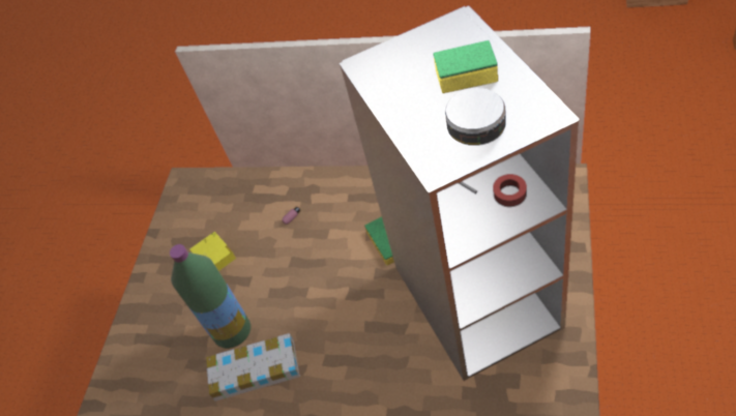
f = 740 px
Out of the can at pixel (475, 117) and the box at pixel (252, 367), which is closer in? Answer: the can
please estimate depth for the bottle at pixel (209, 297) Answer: 1.44 m
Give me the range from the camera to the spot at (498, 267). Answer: 1.35 m
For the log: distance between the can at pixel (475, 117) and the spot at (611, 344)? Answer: 1.37 m
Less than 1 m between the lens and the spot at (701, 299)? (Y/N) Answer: N
